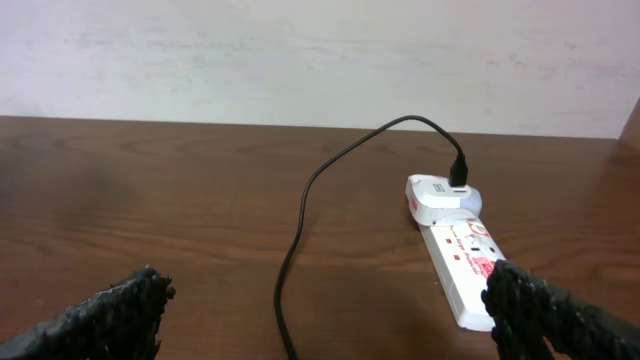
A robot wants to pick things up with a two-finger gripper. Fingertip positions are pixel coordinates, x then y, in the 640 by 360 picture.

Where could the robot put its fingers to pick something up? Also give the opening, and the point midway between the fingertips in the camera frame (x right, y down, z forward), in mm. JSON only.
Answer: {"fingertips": [[422, 266], [507, 259]], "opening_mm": 90, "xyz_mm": [146, 83, 318]}

